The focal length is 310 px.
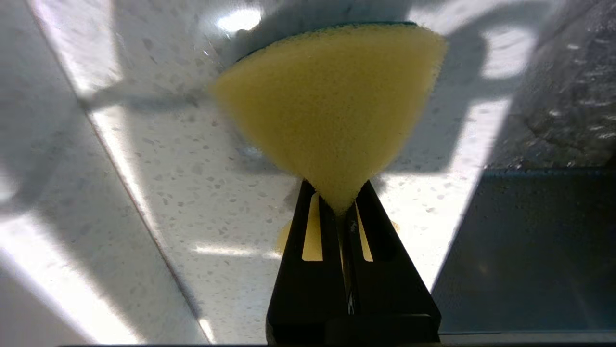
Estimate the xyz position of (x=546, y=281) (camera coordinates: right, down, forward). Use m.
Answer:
(0.223, 0.098, 0.293)

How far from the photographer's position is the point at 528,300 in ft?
0.922

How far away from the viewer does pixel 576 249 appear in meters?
0.317

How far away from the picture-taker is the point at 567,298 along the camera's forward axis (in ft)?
0.924

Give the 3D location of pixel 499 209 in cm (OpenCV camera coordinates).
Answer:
(21.5, 3.6, 35.6)

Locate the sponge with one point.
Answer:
(332, 106)

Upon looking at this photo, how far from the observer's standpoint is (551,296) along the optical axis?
0.931 feet

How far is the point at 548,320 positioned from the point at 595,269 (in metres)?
0.081

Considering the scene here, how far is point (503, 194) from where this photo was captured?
374mm

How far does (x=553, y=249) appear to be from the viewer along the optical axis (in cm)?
31.8

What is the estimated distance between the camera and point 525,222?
1.123 ft

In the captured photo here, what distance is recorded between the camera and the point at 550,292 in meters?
0.286
